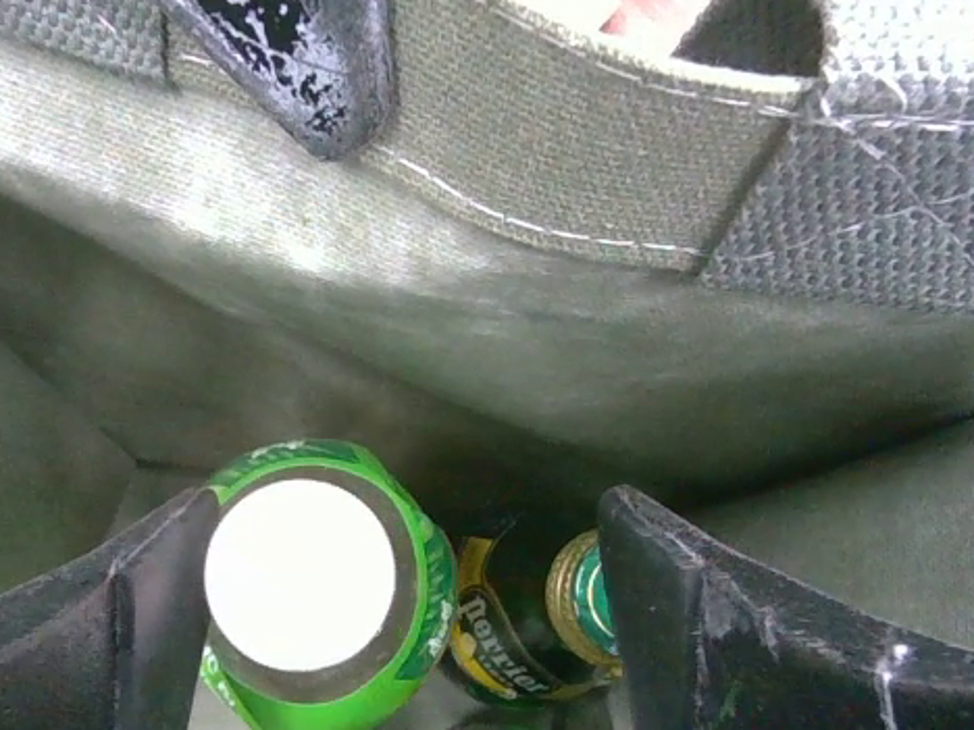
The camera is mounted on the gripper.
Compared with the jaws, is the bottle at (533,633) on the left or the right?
Right
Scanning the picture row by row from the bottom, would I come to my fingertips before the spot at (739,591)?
No
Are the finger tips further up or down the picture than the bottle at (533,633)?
Up
